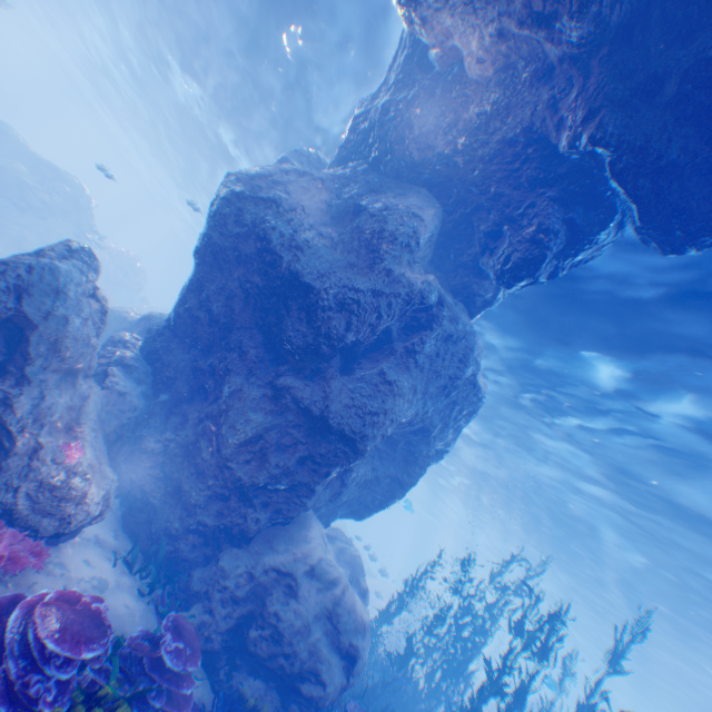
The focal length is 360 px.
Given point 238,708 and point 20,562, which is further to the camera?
point 238,708

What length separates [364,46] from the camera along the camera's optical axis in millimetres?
10258

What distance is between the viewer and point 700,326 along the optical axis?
8.40m

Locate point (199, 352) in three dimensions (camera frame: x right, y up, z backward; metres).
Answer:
(-3.80, 0.09, -8.65)

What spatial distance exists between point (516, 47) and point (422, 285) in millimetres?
4325

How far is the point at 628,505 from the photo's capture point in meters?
15.2

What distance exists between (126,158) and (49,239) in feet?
141

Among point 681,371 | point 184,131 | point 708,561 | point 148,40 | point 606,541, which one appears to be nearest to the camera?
point 681,371

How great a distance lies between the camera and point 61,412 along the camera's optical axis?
5797 mm

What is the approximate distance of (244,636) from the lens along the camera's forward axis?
6957mm

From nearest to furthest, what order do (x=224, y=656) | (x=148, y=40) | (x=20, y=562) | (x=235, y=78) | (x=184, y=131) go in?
1. (x=20, y=562)
2. (x=224, y=656)
3. (x=235, y=78)
4. (x=148, y=40)
5. (x=184, y=131)

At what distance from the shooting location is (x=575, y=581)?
86.0 ft

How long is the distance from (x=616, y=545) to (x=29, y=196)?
3682 centimetres

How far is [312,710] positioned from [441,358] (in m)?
7.97

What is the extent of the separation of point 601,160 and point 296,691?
11.3 m

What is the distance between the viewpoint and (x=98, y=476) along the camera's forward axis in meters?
5.96

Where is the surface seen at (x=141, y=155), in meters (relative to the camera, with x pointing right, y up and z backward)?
(-25.89, 24.27, -43.03)

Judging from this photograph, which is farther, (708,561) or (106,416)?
(708,561)

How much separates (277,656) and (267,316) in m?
6.79

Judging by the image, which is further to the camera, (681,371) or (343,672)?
(681,371)

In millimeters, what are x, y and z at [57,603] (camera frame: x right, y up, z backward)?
(-3559, -2950, -4242)

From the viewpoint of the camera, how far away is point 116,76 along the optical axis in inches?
1182

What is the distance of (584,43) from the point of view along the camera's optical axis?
5.16 meters
